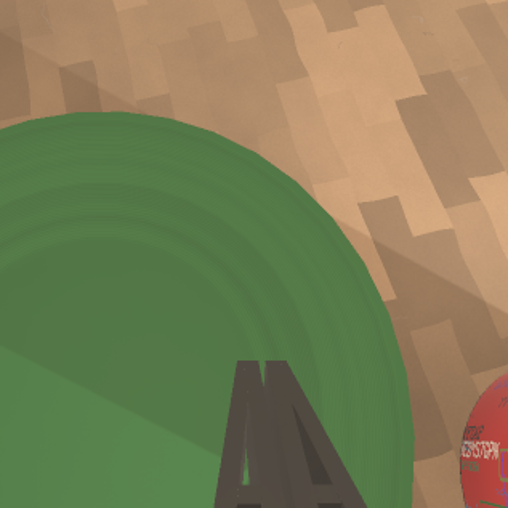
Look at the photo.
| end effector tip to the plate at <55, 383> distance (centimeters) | 11.6 |
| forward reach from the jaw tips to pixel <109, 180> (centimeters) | 11.8 |
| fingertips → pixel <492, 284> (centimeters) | 13.8 |
